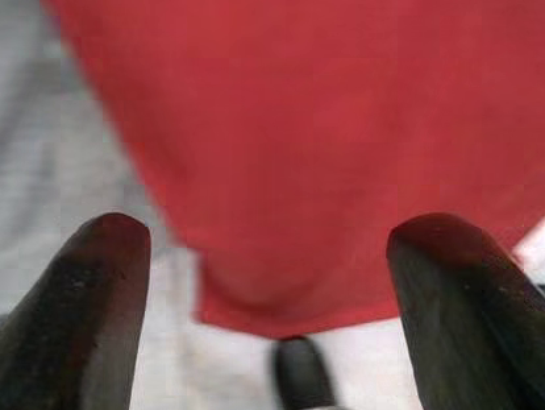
Please report the distance between the lens and the surface at (302, 42). [m]

0.26

Please report the distance between the lens and the surface at (411, 143). [m]

0.32

Please report the distance between the lens and the surface at (257, 82). [m]

0.27

Please report the distance between the lens and the surface at (215, 162). [m]

0.31

